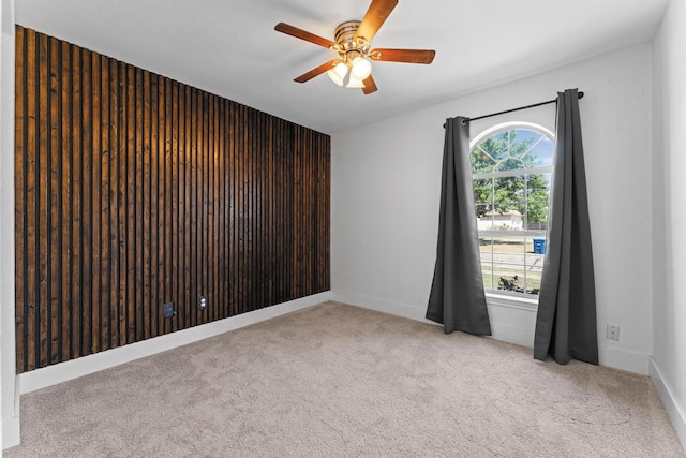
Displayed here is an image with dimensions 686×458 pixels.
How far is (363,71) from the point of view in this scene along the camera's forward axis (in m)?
2.32

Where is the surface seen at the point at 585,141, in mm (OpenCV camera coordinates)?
(1954, -708, 2742)

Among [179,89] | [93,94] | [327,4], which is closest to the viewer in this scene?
[327,4]

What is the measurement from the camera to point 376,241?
4.23 meters

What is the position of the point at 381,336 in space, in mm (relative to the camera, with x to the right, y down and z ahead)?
(371, 1044, 3318)

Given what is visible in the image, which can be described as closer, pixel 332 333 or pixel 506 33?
pixel 506 33

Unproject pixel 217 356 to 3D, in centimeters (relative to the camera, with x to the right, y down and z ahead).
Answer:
(-105, 107, 285)

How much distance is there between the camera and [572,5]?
214 cm

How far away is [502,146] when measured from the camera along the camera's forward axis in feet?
11.1

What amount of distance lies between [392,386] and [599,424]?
1219 mm

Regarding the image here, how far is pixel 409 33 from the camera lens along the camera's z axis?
95.0 inches

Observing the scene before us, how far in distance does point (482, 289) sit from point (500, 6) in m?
2.30

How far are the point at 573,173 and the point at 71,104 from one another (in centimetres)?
387

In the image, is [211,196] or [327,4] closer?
[327,4]

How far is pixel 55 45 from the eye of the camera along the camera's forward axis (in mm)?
2422

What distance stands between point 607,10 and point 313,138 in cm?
315

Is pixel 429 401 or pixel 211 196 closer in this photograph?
pixel 429 401

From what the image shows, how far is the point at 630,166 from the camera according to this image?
2.57 metres

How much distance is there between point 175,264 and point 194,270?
7.6 inches

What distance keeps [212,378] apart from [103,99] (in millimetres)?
2300

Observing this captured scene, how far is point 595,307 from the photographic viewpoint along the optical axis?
266 centimetres

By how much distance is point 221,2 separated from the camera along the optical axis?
210cm

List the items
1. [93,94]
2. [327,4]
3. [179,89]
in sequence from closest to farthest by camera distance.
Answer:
[327,4] → [93,94] → [179,89]
